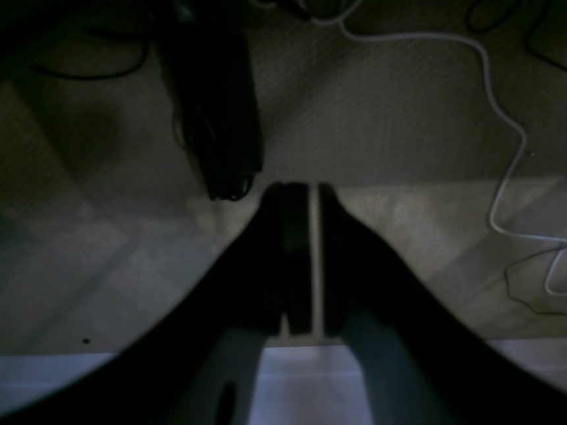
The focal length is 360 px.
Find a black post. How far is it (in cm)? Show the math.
Pixel: (219, 119)
Edge pixels: (178, 105), (253, 83)
Apparent size = √((253 − 178)² + (105 − 83)²) = 78 px
Real size ≈ 12.2 cm
Distance = focal length × real size / apparent size = 360 × 12.2 / 78 = 56.3 cm
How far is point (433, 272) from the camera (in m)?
0.949
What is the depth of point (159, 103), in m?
0.607
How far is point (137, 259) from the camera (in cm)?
86.7
